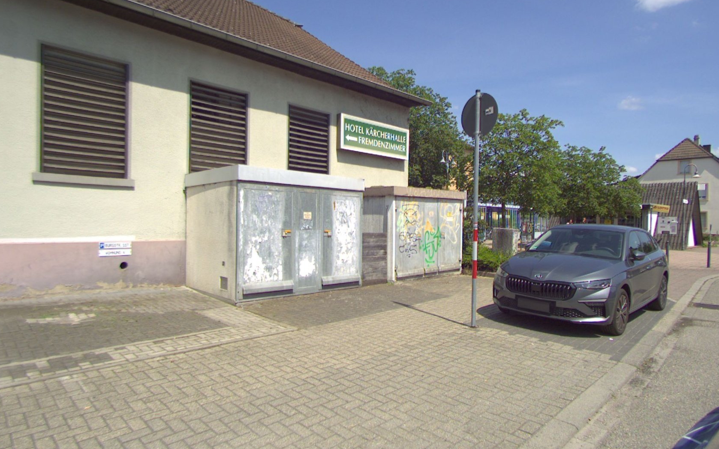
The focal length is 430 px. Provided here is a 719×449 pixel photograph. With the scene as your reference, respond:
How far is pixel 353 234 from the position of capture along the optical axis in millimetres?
8767

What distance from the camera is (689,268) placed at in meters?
13.7

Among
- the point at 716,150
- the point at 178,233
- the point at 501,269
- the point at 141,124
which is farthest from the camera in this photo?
the point at 716,150

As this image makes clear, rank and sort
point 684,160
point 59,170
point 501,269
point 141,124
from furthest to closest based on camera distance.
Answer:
point 684,160 → point 141,124 → point 59,170 → point 501,269

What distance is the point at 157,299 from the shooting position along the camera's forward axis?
7.13 m

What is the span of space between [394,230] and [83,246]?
6044 millimetres

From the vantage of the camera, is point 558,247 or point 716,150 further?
point 716,150

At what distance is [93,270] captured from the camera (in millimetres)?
7408

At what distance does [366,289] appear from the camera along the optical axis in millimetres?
8629

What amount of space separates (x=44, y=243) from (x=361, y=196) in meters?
5.63

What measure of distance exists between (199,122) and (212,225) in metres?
2.51

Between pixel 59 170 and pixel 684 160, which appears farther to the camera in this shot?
pixel 684 160

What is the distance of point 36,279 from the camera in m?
6.85

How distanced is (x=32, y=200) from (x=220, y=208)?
294cm

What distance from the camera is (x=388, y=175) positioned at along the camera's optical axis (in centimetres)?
1277

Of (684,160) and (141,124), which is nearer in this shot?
(141,124)

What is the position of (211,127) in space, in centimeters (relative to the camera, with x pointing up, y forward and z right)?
(195, 890, -311)

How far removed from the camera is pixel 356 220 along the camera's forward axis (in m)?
8.83

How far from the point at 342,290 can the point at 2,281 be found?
5555 millimetres

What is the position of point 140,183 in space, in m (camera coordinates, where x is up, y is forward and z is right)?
(0.74, 7.97, -4.13)

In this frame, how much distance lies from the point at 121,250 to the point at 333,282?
393 centimetres

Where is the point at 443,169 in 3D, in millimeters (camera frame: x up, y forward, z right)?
(2830, 22688, 4485)

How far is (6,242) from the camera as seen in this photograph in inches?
260
